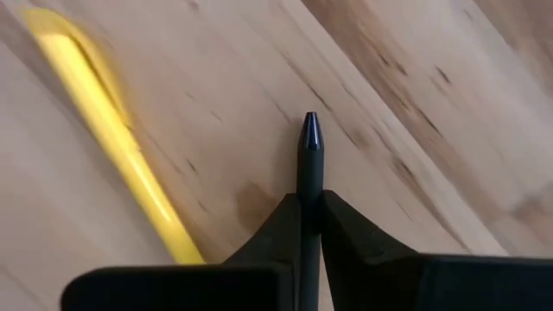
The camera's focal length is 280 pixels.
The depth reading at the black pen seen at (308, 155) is 75mm.
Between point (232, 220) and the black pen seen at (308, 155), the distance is 29mm.
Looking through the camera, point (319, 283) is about 90mm away.
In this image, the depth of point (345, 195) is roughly 78mm.
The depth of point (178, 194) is 78mm.
